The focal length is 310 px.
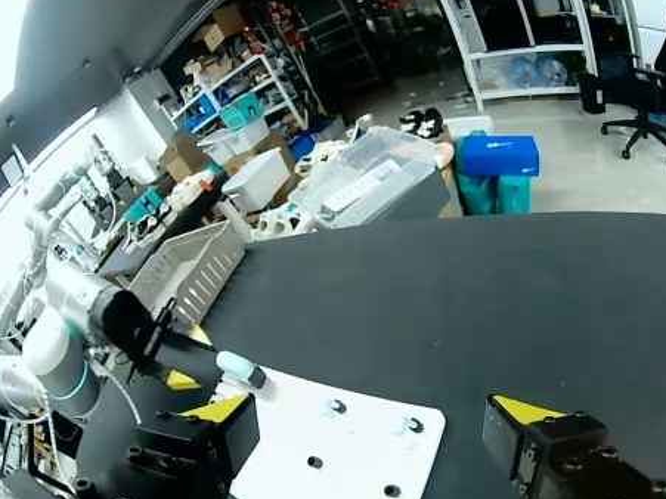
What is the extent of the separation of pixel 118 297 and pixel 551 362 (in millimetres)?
466

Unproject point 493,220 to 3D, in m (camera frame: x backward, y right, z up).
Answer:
(-0.370, 0.210, 0.042)

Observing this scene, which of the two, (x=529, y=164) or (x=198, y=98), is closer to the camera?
(x=529, y=164)

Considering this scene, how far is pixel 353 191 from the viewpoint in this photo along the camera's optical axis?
85.2 centimetres

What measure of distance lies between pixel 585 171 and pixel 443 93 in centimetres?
235.7

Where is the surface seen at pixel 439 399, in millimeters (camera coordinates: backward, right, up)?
(-240, 92, -132)

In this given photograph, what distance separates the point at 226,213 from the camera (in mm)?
1643

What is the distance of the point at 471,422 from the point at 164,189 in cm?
402.6

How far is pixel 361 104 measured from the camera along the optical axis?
3993mm

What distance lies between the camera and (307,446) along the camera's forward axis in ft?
0.84

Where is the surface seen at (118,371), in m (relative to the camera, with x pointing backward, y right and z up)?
(-0.597, -0.544, -0.276)

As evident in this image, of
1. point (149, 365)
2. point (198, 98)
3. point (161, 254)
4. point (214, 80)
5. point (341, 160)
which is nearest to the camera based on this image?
point (149, 365)

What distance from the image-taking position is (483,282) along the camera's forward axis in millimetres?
309

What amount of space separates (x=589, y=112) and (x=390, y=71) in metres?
2.71

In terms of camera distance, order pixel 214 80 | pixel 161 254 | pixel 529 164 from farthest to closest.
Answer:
pixel 214 80
pixel 529 164
pixel 161 254

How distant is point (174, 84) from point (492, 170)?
542.3 cm

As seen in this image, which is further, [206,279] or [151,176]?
[151,176]

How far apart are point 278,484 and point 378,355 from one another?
0.569 feet

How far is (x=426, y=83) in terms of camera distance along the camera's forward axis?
3520mm

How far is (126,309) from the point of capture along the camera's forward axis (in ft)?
1.06

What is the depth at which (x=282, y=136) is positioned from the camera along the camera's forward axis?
343.4 centimetres

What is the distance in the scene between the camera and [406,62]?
3.58m
